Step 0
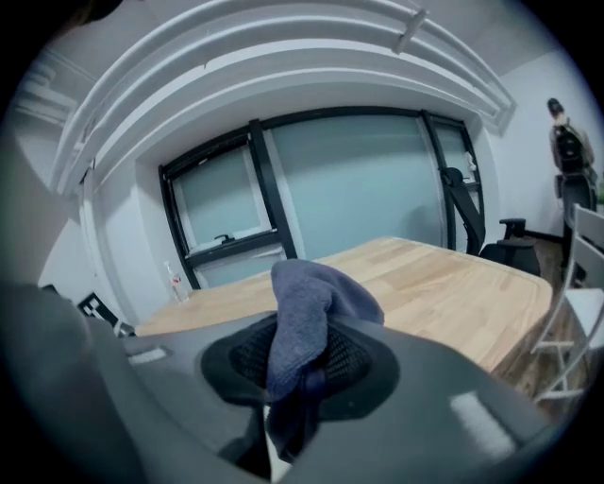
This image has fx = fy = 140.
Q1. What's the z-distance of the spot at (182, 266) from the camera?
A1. 100.2 centimetres

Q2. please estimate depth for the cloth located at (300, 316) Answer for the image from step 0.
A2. 7.9 centimetres

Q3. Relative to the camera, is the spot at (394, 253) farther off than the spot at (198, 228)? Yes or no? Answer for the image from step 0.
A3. No

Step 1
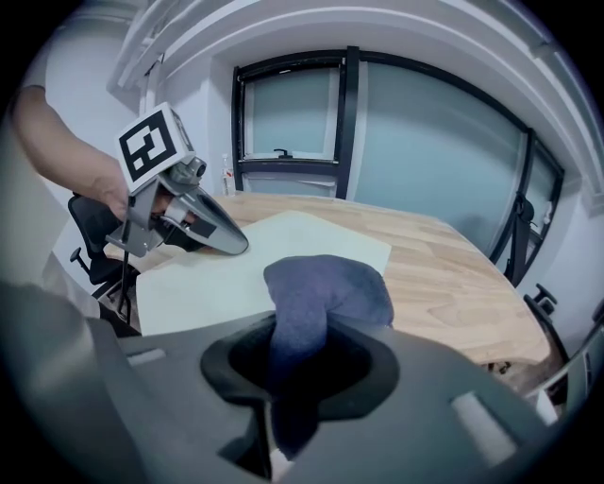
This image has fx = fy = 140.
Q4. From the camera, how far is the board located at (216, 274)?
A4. 15.5 centimetres

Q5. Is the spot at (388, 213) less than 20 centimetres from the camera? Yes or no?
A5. No

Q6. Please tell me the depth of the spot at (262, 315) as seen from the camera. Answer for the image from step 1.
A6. 9.2 centimetres

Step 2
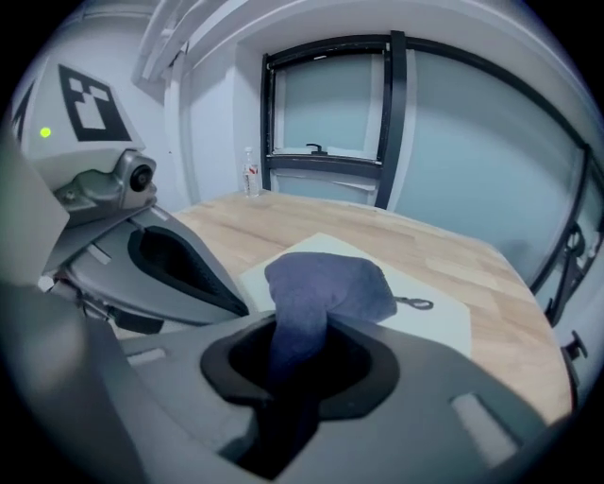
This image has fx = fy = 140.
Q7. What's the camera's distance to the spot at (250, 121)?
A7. 82.5 centimetres

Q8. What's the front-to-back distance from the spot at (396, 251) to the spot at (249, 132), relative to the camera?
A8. 55.2 centimetres

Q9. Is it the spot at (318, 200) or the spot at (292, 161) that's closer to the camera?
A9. The spot at (318, 200)

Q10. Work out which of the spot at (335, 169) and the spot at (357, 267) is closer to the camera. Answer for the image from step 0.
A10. The spot at (357, 267)

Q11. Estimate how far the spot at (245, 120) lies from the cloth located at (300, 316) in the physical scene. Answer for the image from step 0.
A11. 127.0 centimetres

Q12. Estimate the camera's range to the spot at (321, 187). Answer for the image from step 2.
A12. 102.4 centimetres

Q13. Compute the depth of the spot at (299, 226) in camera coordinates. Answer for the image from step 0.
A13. 112.1 centimetres

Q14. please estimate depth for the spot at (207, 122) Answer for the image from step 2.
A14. 82.7 centimetres

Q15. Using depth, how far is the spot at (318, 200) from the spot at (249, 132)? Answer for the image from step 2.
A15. 79.8 centimetres

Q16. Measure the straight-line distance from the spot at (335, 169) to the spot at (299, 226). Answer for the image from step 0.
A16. 54.7 centimetres

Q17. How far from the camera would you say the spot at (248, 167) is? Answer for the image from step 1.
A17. 111.4 centimetres

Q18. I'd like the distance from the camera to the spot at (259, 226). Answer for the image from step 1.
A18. 26.6 centimetres

